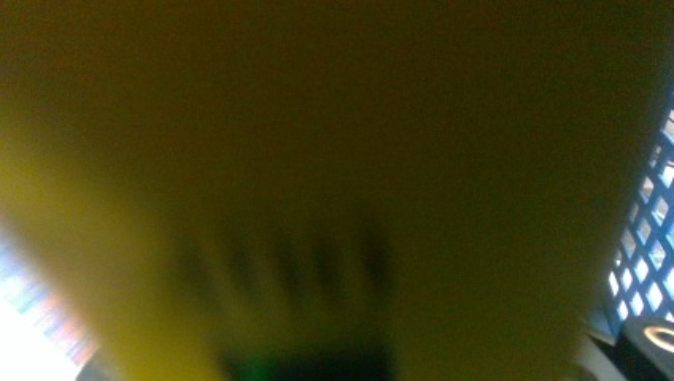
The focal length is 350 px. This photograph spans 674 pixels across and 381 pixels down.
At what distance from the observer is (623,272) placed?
0.668 ft

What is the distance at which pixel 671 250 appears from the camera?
0.16 meters

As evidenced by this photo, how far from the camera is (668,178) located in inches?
6.34

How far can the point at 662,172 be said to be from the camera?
16.6 centimetres

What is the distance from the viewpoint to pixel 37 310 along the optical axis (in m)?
0.12

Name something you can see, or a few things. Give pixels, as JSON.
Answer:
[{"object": "yellow cover", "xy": [334, 159]}]

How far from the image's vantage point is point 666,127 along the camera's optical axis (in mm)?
164

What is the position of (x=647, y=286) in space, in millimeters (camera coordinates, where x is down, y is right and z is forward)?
(49, 159, 175)

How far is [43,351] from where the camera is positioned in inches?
4.76

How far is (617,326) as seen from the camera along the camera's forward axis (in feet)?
0.69
